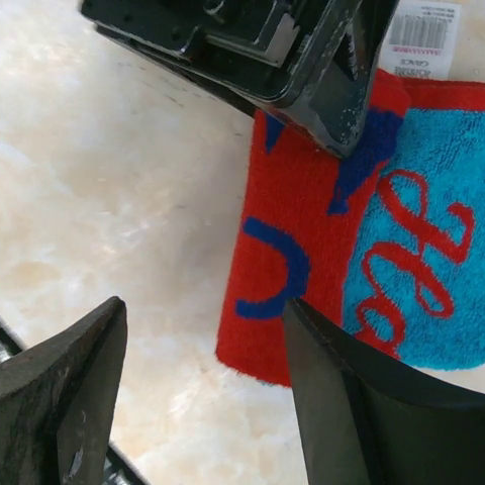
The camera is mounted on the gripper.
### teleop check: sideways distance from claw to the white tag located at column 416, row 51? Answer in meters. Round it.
0.09 m to the right

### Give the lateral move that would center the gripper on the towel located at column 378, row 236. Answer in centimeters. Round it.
7 cm to the right

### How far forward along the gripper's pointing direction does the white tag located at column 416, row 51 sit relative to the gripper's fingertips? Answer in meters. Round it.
0.11 m

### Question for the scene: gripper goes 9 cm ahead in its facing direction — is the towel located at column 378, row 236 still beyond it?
no

